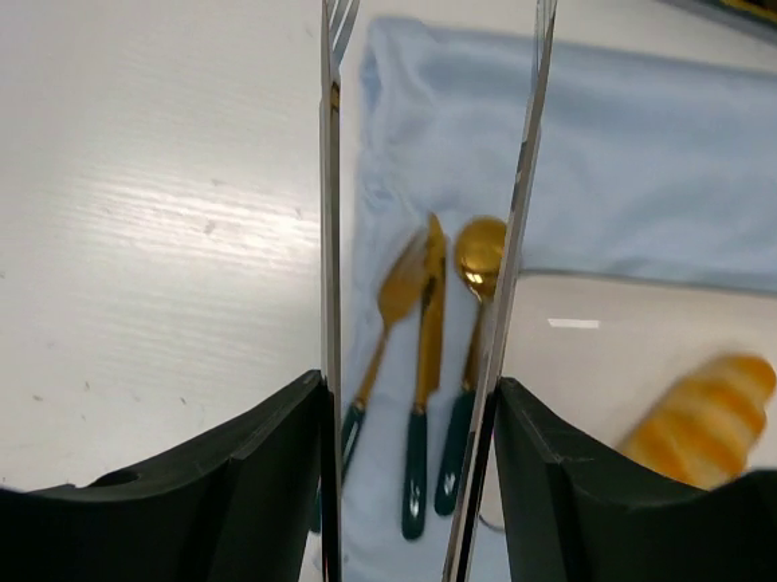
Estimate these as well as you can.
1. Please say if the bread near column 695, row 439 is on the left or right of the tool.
right
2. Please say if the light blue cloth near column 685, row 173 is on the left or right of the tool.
right
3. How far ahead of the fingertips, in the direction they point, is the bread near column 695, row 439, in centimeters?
6.0
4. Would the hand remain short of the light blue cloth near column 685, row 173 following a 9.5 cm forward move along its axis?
Yes.
